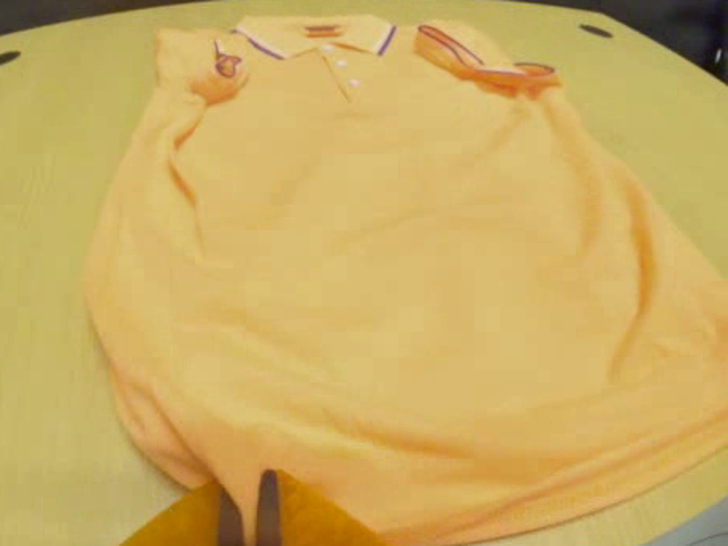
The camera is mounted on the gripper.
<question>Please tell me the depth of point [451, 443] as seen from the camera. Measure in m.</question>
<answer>Approximately 0.178 metres</answer>
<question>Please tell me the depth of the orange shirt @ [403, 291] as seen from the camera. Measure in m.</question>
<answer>Approximately 0.240 metres</answer>
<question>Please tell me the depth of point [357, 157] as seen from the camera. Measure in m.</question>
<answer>Approximately 0.323 metres</answer>
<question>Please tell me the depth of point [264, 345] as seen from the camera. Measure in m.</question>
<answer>Approximately 0.206 metres</answer>
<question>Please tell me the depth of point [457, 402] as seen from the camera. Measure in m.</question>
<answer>Approximately 0.195 metres</answer>
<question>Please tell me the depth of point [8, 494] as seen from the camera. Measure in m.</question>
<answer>Approximately 0.148 metres</answer>
